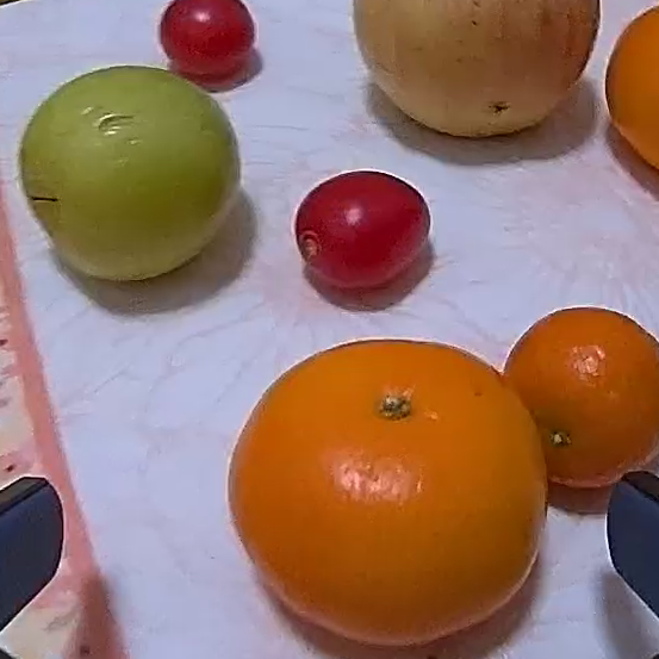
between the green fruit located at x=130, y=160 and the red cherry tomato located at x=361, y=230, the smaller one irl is the red cherry tomato.
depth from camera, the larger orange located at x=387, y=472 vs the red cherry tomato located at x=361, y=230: closer
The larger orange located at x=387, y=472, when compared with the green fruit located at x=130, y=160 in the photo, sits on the right.
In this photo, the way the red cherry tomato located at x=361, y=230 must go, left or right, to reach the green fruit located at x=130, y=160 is left.
